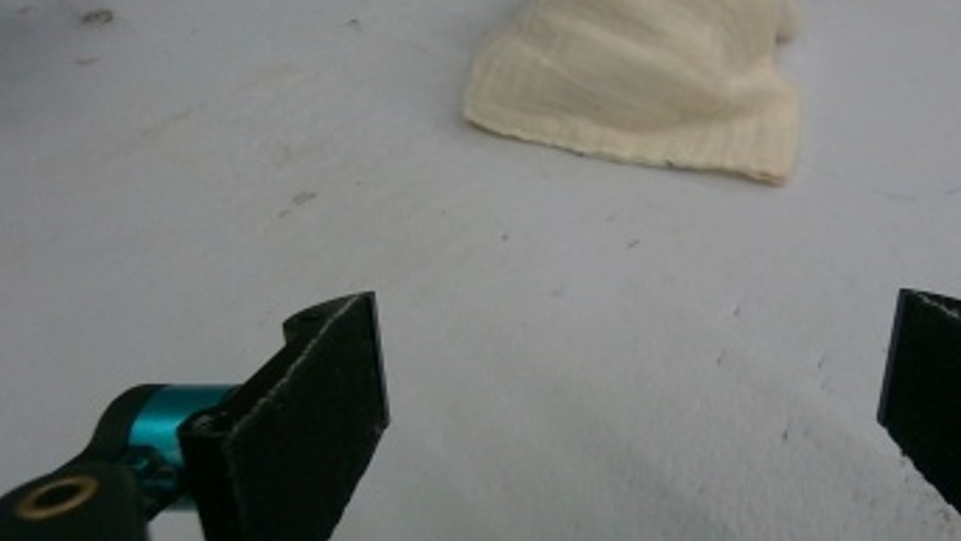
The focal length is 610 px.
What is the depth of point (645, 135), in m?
0.241
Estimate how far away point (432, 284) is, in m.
0.199
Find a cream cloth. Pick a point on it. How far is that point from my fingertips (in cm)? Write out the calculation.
Where the fingertips would meet: at (616, 334), depth: about 11.2 cm
Cream cloth: at (628, 74), depth: about 22.4 cm
Forward = object depth - fingertip depth = 22.4 - 11.2 = 11.2 cm
Right of the fingertips: about 1.4 cm
Down from the fingertips: about -8.9 cm
Total distance = sqrt(forward^2 + right^2 + down^2) = sqrt(11.2^2 + 1.4^2 + (-8.9)^2) = 14.4 cm
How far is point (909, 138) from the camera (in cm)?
23.7
